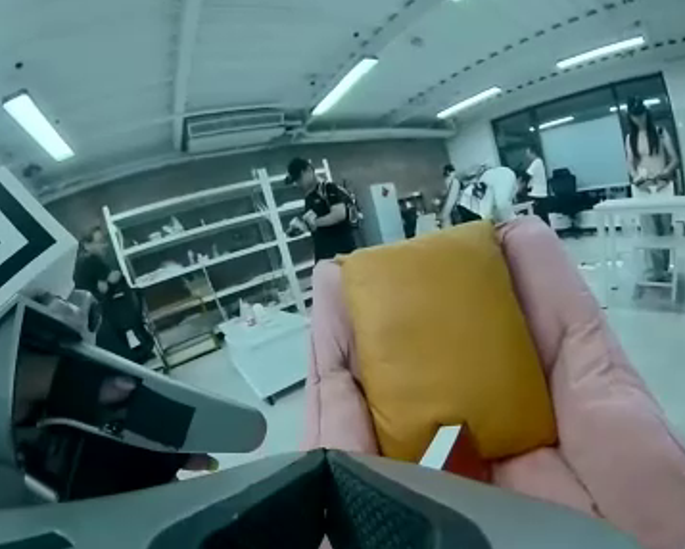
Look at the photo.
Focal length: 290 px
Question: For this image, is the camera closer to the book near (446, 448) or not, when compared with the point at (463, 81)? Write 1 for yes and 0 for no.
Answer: 1

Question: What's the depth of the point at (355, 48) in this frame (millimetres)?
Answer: In camera coordinates, the point at (355, 48) has a depth of 2763 millimetres.

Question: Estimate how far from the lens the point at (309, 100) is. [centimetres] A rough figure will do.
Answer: The range from the camera to the point at (309, 100) is 370 centimetres.

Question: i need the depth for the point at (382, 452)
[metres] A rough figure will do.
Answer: The range from the camera to the point at (382, 452) is 0.48 metres.

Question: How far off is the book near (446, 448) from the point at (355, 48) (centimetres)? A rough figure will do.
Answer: Taking depth into account, the point at (355, 48) and the book near (446, 448) are 358 centimetres apart.

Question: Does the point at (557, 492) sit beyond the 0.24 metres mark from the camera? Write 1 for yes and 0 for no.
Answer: 1

